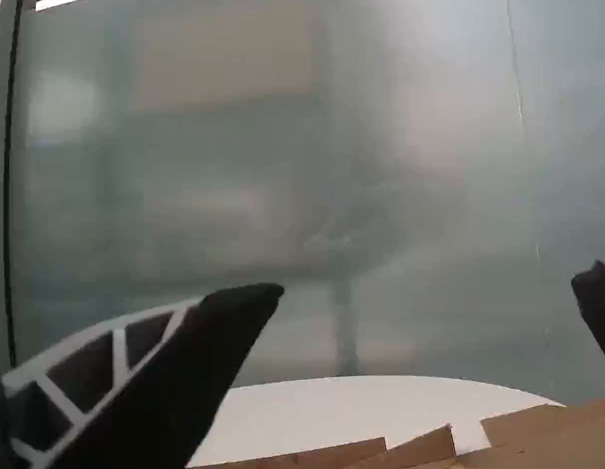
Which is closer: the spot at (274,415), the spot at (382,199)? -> the spot at (274,415)
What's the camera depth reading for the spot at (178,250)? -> 124.7 centimetres
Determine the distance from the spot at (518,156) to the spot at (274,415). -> 69.7 centimetres
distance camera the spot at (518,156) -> 97.2 centimetres
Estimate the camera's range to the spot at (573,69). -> 92.4 centimetres
